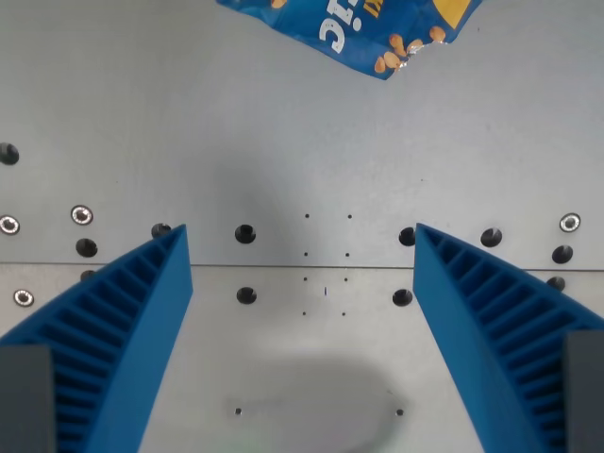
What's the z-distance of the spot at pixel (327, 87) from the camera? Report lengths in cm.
43.6 cm

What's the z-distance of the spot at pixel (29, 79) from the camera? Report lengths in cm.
43.0 cm

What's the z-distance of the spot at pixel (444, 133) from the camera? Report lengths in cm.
45.3 cm

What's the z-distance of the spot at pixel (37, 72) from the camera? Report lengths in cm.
42.8 cm

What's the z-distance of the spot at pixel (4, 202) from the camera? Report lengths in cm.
47.2 cm

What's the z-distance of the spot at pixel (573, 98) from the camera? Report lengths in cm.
44.3 cm

